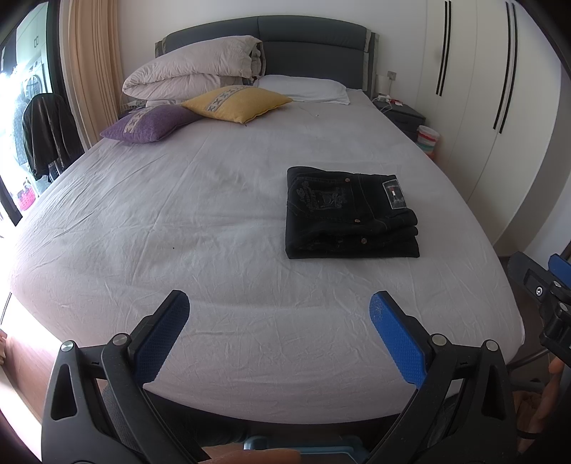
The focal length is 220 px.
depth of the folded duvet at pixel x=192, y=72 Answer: 111.6 cm
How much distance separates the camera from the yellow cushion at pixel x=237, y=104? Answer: 83.8 cm
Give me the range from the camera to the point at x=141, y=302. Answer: 29.3 cm
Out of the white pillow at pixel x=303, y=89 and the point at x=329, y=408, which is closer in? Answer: the point at x=329, y=408
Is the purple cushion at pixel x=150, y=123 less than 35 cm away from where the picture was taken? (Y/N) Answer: N
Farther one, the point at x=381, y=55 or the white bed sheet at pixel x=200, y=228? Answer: the point at x=381, y=55
